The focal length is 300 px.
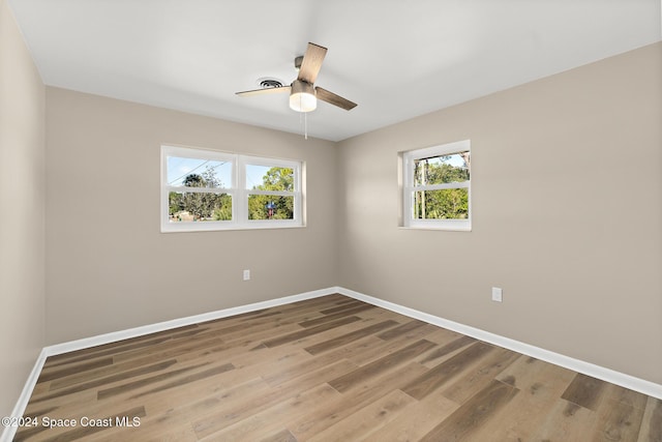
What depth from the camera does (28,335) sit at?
6.71 feet

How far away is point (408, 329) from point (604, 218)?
6.27 feet

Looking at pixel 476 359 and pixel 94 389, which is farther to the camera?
pixel 476 359

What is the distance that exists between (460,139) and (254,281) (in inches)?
114

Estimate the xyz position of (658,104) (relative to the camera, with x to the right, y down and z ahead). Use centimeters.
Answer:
(217, -77, 197)

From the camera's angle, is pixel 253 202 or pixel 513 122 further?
pixel 253 202

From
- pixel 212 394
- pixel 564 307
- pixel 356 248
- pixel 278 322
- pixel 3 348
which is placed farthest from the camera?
pixel 356 248

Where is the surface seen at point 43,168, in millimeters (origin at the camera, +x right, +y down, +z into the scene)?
(-2443, -449, 2531)

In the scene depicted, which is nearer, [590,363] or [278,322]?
[590,363]

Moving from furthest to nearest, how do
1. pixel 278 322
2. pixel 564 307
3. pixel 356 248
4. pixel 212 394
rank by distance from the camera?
pixel 356 248
pixel 278 322
pixel 564 307
pixel 212 394

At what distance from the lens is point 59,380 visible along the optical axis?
2188mm

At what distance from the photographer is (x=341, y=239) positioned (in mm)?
4539

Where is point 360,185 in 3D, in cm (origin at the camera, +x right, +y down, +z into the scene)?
(42, -50, 421)

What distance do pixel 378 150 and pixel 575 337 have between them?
277 centimetres

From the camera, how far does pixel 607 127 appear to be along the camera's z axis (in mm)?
2158

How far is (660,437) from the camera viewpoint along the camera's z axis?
63.3 inches

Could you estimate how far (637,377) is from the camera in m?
2.04

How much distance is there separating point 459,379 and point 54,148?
3834 millimetres

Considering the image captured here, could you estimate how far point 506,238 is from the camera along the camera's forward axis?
107 inches

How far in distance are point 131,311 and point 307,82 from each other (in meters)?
2.74

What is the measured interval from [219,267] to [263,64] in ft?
7.46

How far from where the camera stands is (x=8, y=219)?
5.35 feet

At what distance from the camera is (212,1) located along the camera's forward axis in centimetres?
161
